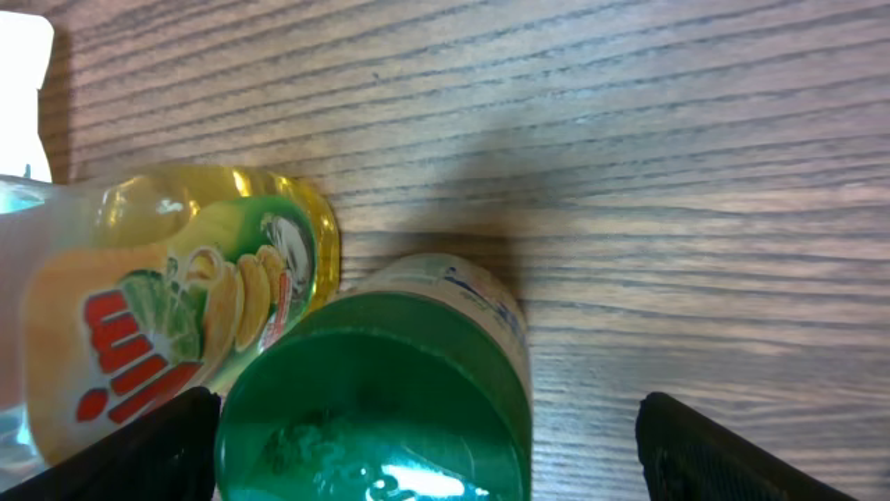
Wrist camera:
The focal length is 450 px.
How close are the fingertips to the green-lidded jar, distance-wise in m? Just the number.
0.019
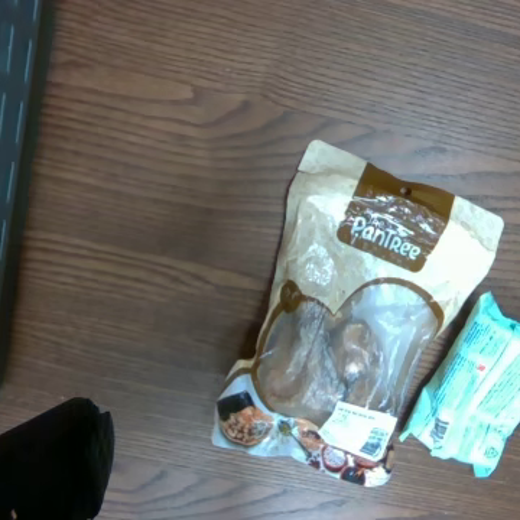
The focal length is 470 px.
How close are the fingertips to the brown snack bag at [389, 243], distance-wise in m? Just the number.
0.250
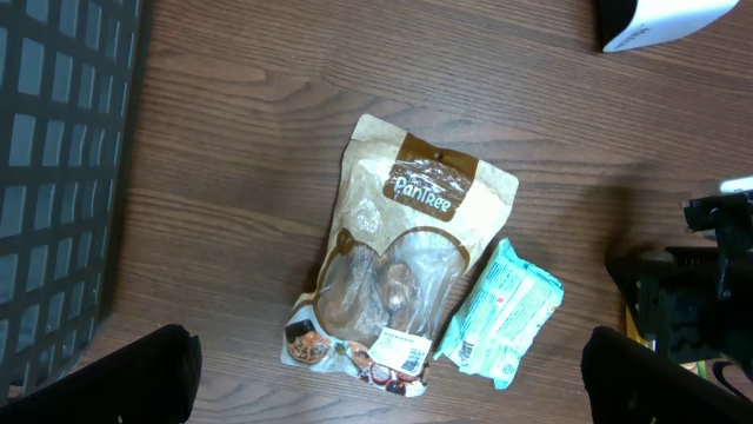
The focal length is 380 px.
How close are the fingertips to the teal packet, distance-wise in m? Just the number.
0.275
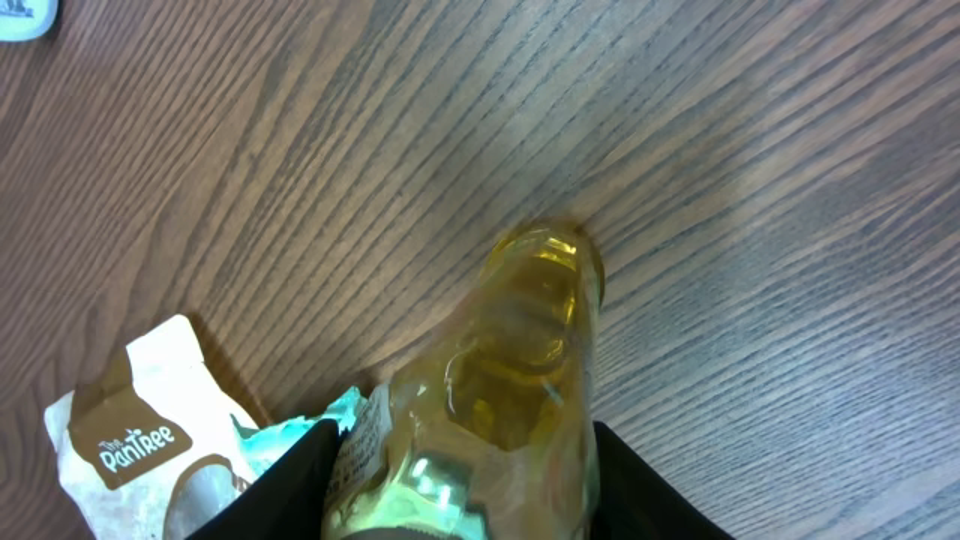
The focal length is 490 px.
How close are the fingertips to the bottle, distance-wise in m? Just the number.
0.026
